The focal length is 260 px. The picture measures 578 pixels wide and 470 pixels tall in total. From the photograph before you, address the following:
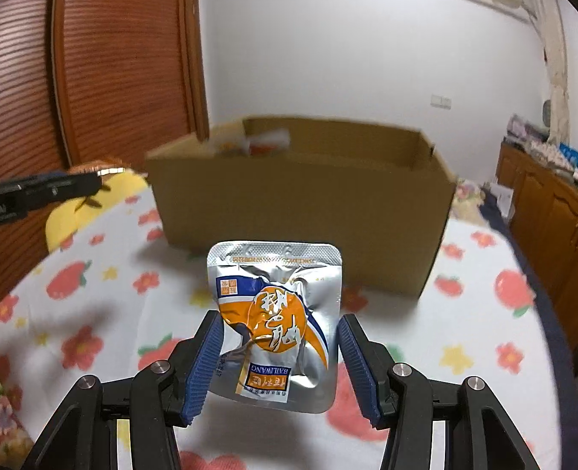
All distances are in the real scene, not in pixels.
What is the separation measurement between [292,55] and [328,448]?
7.199 ft

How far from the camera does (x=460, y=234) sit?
12.69 inches

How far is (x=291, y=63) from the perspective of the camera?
1736 millimetres

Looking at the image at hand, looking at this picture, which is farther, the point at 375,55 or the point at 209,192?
the point at 375,55

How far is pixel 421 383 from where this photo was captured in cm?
6.3

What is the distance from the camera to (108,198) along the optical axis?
0.622 meters

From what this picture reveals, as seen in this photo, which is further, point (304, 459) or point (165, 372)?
point (304, 459)

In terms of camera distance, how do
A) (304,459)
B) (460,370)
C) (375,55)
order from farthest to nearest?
(375,55)
(460,370)
(304,459)

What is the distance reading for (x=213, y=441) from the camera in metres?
0.125

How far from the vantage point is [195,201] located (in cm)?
25.4

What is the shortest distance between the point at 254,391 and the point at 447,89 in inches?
85.75

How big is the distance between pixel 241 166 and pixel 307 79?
6.407ft

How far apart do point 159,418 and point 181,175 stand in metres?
0.232

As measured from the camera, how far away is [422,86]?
154.7cm

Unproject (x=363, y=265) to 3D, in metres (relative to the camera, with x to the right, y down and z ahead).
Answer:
(0.067, 0.027, 0.230)

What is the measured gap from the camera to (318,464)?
11.3cm

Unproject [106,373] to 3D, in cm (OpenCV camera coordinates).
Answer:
(-15.2, 11.4, 15.7)

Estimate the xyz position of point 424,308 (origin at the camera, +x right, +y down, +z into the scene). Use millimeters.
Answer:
(129, 68, 217)

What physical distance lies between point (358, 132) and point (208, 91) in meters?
2.162

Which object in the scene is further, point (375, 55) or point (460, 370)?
point (375, 55)

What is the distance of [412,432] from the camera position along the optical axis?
45 mm

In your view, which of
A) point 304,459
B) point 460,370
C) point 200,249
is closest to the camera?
point 304,459

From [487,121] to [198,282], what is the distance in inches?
89.31
